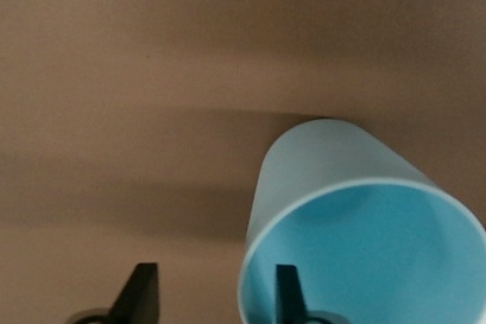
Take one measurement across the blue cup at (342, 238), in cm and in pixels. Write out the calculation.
True size ≈ 7.2 cm
Opposite edges: (246, 245), (484, 230)
Size in the image = √((484 − 246)² + (245 − 230)²) = 238 px
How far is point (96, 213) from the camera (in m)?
0.223
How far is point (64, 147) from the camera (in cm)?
21.1
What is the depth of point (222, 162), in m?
0.215
